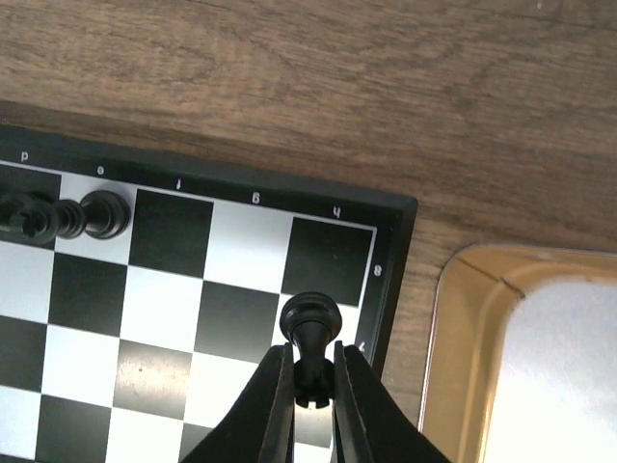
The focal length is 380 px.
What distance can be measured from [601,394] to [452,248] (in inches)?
3.60

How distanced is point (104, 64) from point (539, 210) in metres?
0.196

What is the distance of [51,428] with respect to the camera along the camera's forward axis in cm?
16.3

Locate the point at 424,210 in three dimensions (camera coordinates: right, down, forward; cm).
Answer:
(5.0, -0.9, 16.0)

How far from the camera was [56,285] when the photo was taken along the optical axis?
155mm

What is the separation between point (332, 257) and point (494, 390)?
0.070 m

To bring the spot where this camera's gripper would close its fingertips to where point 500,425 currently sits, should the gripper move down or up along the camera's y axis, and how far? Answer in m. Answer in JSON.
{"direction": "down", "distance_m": 0.052}

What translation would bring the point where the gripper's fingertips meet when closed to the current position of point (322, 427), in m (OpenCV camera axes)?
(0.005, 0.048, 0.062)

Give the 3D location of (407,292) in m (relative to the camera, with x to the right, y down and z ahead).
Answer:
(0.044, 0.027, 0.165)

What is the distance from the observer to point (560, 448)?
16.6cm

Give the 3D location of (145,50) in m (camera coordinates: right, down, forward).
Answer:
(-0.069, -0.077, 0.159)

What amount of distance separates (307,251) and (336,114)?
0.194 ft

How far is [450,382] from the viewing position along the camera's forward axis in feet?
0.446

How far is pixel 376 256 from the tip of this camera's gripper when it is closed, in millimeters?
63

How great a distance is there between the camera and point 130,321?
155 millimetres

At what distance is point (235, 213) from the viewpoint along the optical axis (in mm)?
148

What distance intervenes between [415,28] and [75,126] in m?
0.151

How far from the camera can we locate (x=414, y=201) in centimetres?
14.6

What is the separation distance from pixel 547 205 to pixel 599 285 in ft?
0.131

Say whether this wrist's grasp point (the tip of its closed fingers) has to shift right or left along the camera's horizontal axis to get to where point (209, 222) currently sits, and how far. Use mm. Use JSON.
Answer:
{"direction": "left", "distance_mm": 40}

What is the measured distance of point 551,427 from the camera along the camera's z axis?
0.165 metres

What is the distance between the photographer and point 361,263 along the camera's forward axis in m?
0.148
